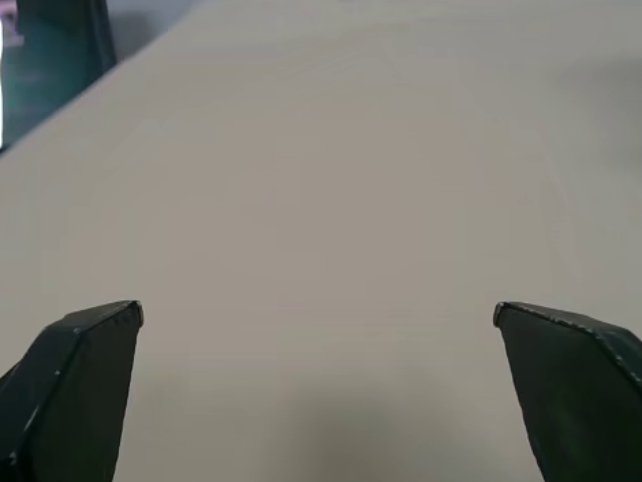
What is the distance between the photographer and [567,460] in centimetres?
8.1

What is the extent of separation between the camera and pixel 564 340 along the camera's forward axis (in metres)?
0.083

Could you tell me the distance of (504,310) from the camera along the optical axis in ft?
0.339

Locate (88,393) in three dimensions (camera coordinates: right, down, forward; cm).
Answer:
(-3.2, 2.1, 7.0)

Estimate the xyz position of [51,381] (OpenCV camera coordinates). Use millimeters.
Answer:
(-33, 17, 62)

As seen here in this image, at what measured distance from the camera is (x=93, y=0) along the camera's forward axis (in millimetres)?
687

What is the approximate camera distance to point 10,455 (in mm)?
54

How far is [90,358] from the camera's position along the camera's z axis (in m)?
0.072

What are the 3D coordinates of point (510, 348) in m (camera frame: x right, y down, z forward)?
(0.035, 0.020, 0.101)

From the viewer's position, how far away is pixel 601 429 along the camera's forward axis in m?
0.073

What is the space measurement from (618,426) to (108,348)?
7.2 centimetres

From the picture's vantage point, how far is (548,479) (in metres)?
0.085

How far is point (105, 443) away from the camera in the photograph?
76 millimetres
